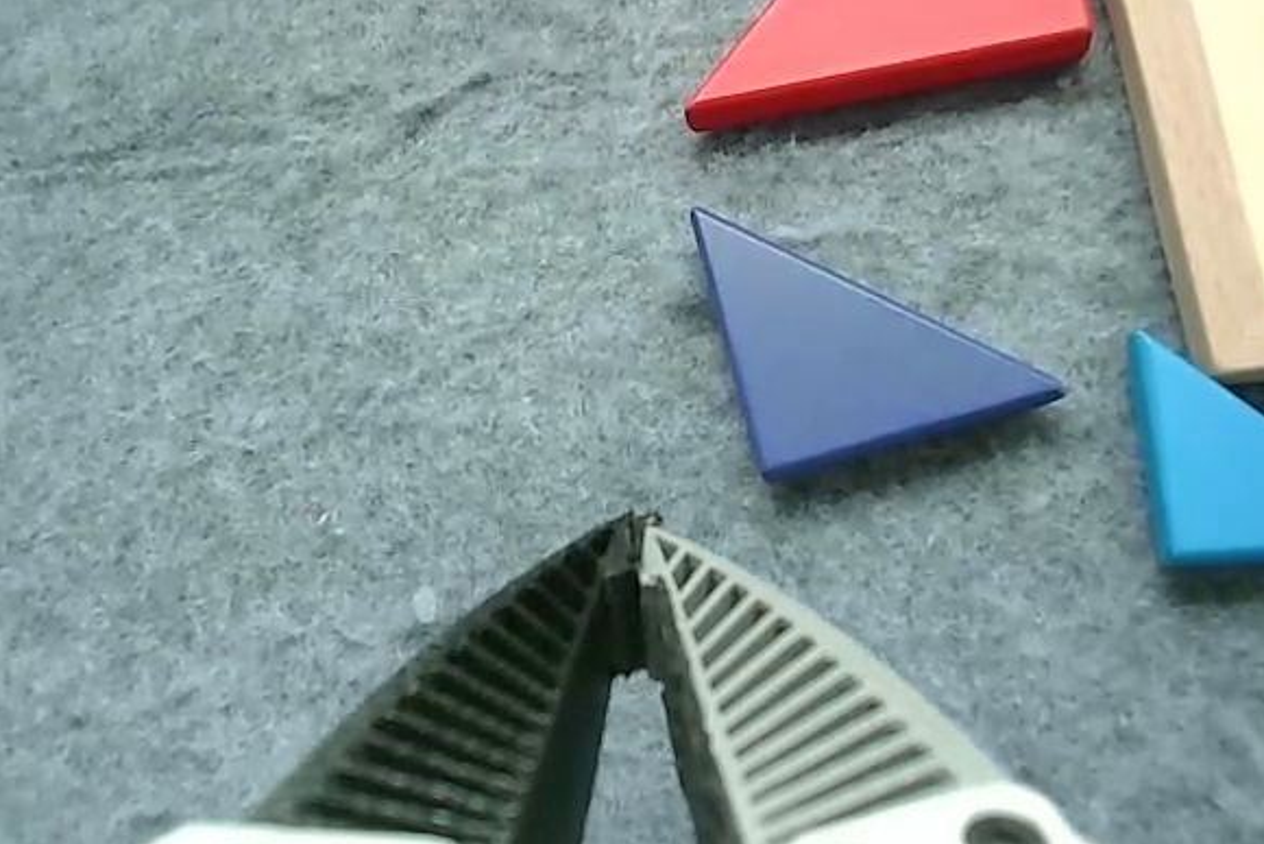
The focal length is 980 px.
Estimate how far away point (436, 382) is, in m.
0.175
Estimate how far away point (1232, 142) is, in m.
0.153
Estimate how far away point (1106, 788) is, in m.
0.136
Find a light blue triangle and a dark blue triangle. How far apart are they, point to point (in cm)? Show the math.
Light blue triangle: at (1241, 491), depth: about 13.4 cm
Dark blue triangle: at (842, 376), depth: about 14.9 cm
Offset across the image: about 5.4 cm
Depth offset = 14.9 - 13.4 = 1.5 cm
Straight-line distance = sqrt(offset across the image^2 + depth offset^2) = sqrt(5.4^2 + 1.5^2) = 5.6 cm
